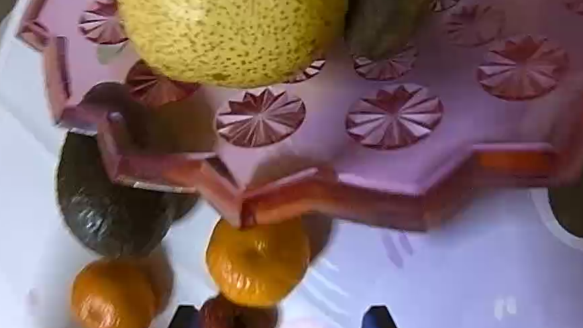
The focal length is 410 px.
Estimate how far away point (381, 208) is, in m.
0.09
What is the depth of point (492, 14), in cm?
11.2
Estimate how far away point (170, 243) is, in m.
0.20
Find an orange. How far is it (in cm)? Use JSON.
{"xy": [255, 266], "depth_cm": 15.0}
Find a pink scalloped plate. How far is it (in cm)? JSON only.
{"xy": [539, 45], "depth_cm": 9.2}
